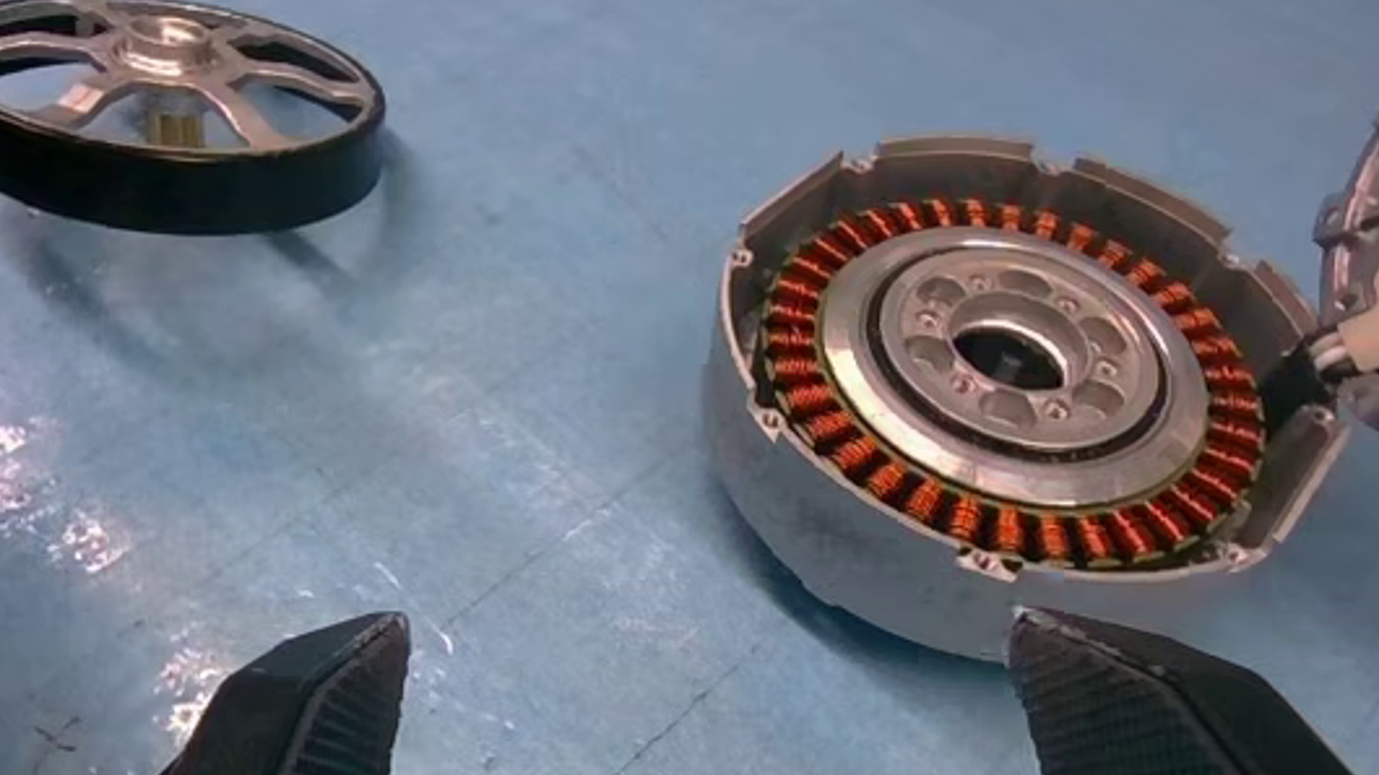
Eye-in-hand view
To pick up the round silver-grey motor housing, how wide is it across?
88 mm
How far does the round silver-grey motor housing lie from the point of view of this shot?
149 mm
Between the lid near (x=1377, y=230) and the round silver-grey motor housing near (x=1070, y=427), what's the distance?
60 mm
